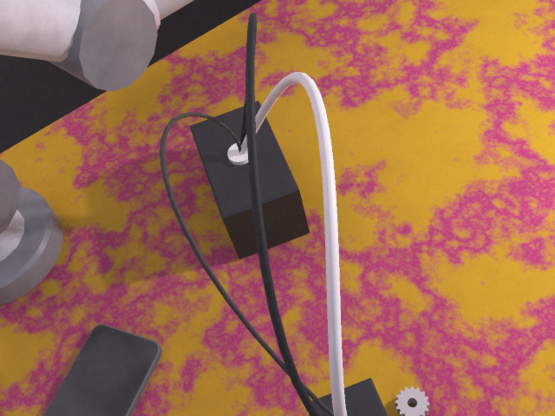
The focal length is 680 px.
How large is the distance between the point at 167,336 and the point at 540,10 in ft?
1.904

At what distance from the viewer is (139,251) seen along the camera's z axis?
28.27 inches

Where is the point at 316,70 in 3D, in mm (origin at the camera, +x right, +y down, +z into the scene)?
(47, -167, 827)

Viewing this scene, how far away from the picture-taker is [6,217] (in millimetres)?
654

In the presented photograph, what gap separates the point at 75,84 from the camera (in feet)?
7.609

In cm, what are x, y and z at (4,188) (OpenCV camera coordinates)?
(-25.5, -1.8, 63.6)

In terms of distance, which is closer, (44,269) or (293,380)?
(293,380)

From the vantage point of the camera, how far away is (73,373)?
2.100 ft

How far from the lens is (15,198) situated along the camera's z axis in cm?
65.2

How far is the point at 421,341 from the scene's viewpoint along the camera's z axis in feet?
2.000

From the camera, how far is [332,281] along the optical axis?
0.403m

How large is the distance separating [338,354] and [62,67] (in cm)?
49.0

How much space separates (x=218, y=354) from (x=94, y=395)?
118mm

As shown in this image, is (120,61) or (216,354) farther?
(120,61)

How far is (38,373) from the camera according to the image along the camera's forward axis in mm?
656

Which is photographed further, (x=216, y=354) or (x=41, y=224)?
(x=41, y=224)

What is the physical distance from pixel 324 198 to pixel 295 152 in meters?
0.348
